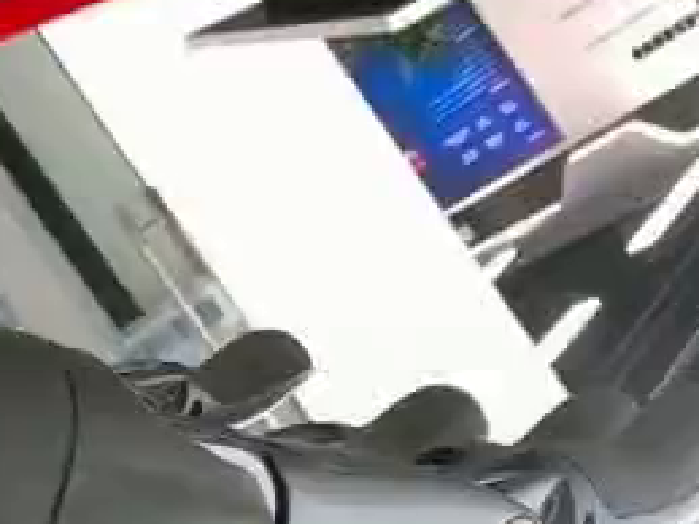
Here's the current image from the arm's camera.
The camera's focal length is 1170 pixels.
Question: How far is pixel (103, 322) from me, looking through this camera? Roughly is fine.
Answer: approx. 145 in

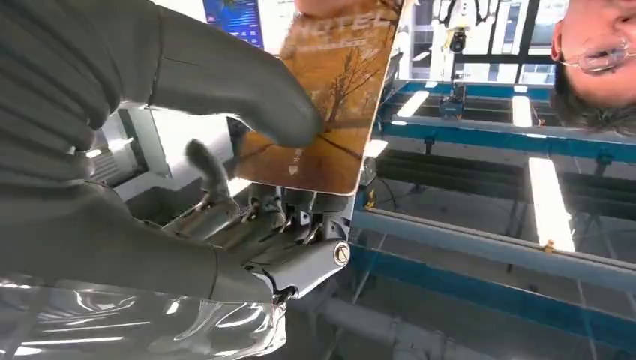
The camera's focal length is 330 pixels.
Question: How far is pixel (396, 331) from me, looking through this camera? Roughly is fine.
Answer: approx. 72 in

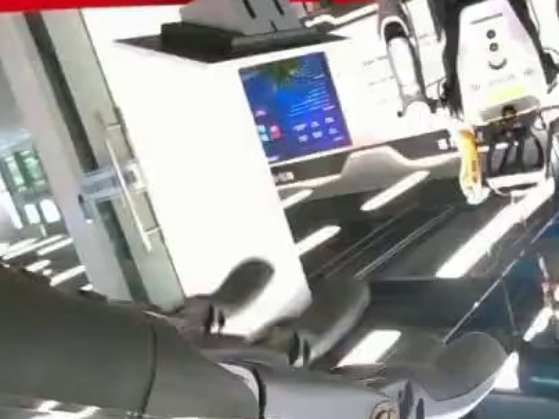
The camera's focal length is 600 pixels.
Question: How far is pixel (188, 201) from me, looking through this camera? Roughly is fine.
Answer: approx. 131 in

